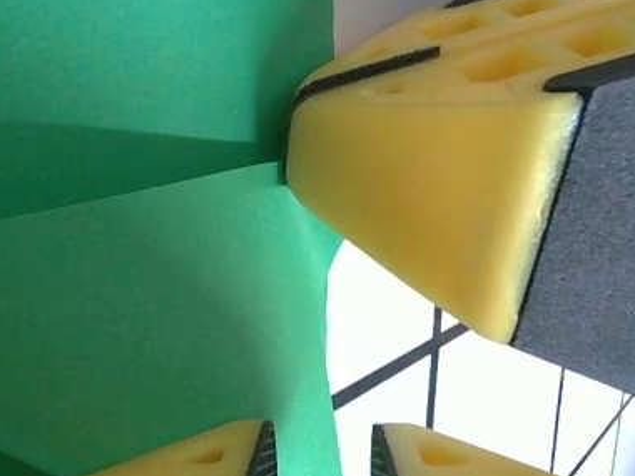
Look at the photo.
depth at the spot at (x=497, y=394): 200 millimetres.
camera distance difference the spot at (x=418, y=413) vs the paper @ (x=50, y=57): 87 millimetres.
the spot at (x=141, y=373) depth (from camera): 92 millimetres.
